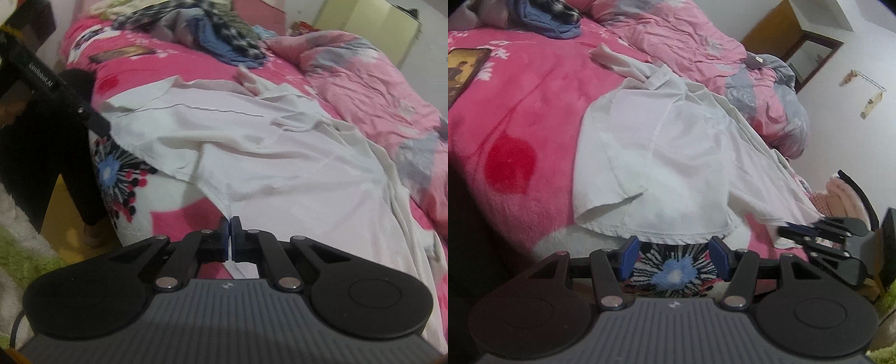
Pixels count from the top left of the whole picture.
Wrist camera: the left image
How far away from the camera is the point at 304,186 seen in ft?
0.873

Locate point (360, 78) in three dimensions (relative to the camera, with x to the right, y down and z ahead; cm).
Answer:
(58.6, -40.8, 72.0)

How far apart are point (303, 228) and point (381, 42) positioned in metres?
2.310

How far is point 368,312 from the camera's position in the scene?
36mm

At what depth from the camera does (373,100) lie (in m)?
0.630

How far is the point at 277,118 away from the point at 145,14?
2.021 ft

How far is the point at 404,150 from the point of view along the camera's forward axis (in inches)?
18.07

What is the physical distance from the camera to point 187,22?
0.526 m

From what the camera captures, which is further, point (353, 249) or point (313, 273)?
point (353, 249)

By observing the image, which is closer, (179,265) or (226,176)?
(179,265)

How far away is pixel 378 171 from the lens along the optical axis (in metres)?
0.393

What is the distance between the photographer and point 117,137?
0.227 m

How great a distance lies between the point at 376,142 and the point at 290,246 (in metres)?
0.614

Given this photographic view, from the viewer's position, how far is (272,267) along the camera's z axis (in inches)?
2.45

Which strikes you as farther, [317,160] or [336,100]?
[336,100]

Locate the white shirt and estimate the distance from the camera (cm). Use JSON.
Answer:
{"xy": [280, 157], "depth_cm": 29.2}

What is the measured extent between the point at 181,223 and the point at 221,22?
0.730 meters

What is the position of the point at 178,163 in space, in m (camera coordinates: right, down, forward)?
(-0.054, -0.007, 0.221)
